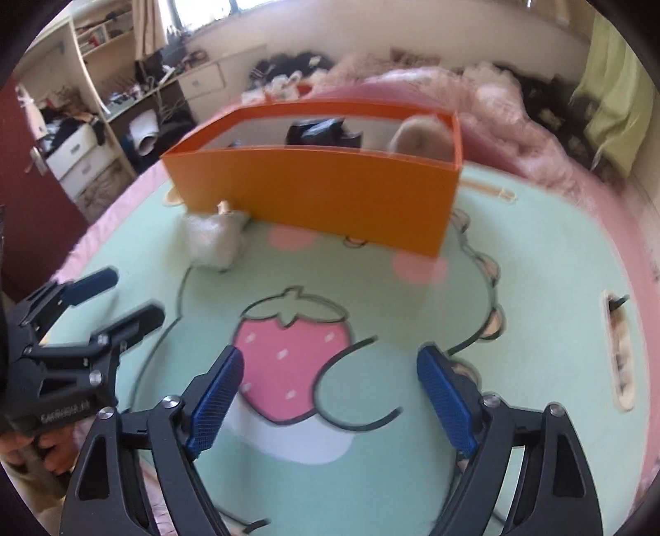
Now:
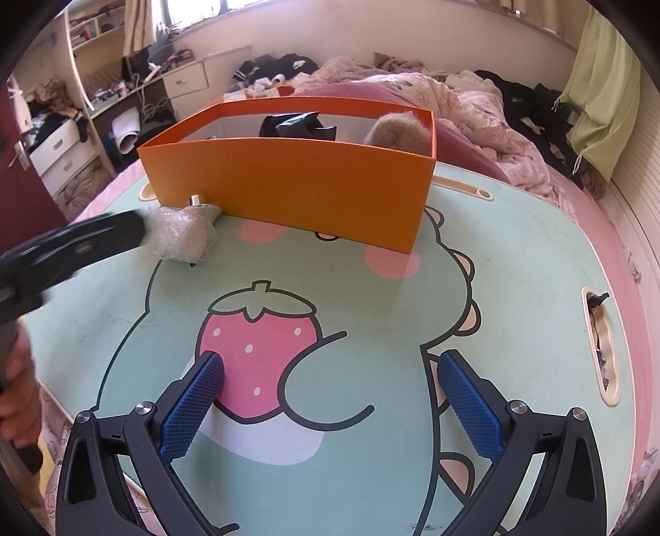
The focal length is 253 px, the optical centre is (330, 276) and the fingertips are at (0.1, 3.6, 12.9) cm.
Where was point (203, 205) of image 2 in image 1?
[231, 213]
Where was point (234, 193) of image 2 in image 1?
[262, 199]
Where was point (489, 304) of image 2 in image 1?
[513, 309]
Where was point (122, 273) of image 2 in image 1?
[152, 278]
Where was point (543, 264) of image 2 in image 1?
[565, 267]
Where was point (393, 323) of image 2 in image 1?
[420, 328]
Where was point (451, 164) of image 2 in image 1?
[475, 161]
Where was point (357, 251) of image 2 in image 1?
[386, 257]
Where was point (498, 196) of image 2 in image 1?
[521, 196]
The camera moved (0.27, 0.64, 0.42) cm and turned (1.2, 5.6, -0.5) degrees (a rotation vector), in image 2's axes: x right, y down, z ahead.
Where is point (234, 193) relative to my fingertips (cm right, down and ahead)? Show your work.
Same point in image 1: (262, 199)
Lens distortion: too large to triangulate
Depth ~ 15.0 cm
Right of the camera ~ -6.3 cm
Down from the camera ~ -5.4 cm
Offset = (right, down, depth) - fingertips = (-6.3, -5.4, 15.0) - (0.1, 3.6, 12.9) = (-6.4, -9.0, 2.1) cm
Would closing now pinch that exact spot? no
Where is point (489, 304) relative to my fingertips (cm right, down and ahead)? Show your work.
Same point in image 1: (513, 309)
Lens distortion: too large to triangulate
Depth ~ 12.1 cm
Right of the camera ~ 8.9 cm
Down from the camera ~ 1.6 cm
Offset = (right, down, depth) - fingertips = (8.9, 1.6, 12.1) - (0.1, 3.6, 12.9) = (8.8, -2.0, -0.8) cm
Would closing now pinch that exact spot? no
